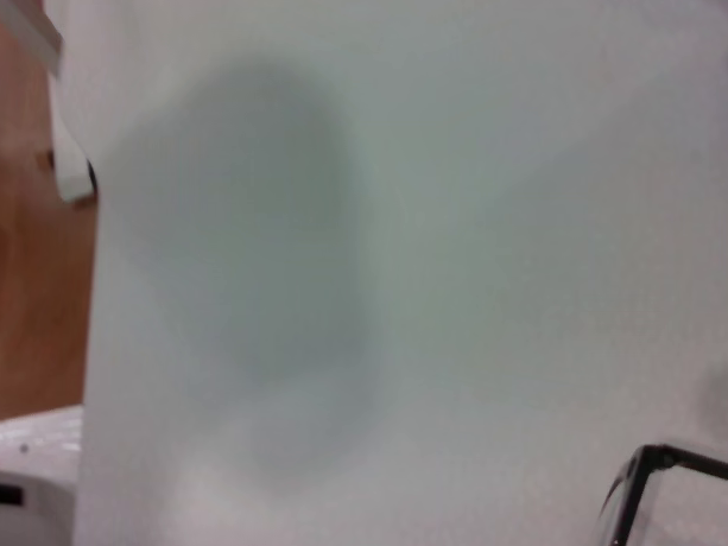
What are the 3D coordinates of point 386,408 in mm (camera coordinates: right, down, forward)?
(8, 49, 261)

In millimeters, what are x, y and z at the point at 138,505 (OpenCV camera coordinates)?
(-82, 84, 264)

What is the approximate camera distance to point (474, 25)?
0.306 m

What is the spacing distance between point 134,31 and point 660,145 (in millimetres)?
245

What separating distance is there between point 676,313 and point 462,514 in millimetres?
102

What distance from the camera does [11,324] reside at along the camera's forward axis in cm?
76.6

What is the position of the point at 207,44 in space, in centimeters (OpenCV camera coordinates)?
(-7.3, -10.7, 33.8)

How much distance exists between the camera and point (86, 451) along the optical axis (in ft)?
0.901

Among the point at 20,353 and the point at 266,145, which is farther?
the point at 20,353

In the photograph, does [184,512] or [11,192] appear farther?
[11,192]

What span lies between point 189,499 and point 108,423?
45 mm

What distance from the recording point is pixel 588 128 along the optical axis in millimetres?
279

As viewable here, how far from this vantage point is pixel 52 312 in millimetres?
764

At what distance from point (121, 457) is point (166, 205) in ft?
0.342

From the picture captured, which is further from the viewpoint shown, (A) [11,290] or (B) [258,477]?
(A) [11,290]

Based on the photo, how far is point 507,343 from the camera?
25.9cm

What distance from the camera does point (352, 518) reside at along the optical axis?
9.84 inches

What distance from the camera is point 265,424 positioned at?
0.266m

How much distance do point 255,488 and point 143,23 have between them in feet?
0.752

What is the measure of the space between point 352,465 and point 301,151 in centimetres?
13.2

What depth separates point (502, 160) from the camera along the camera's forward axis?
281mm
